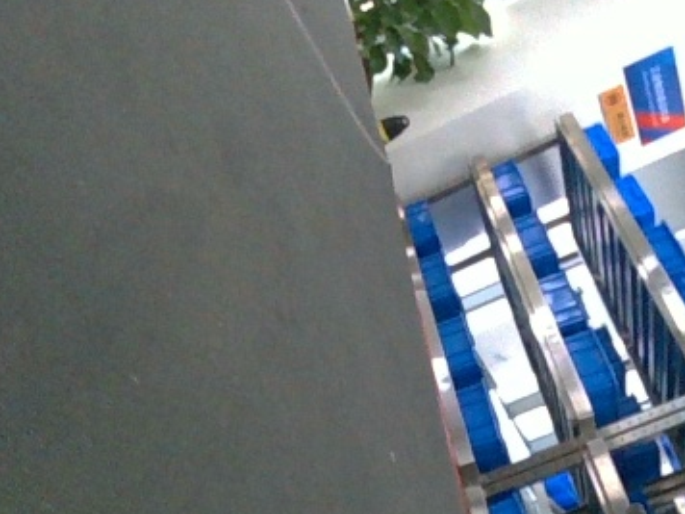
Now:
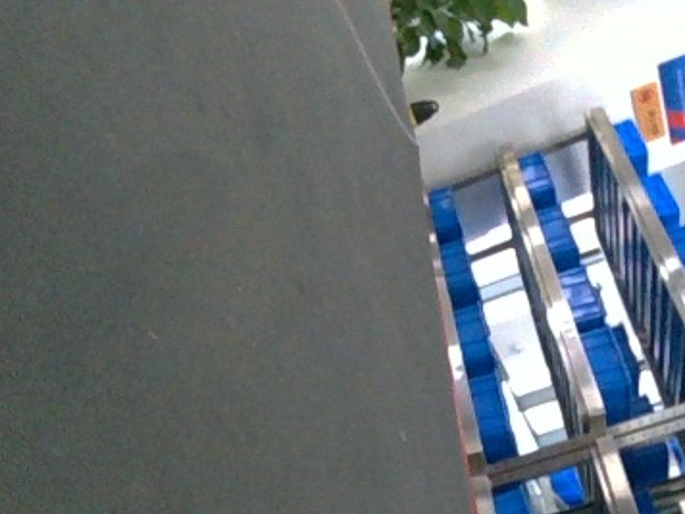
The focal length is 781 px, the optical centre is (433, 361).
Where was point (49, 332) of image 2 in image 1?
[30, 385]
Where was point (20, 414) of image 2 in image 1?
[5, 470]
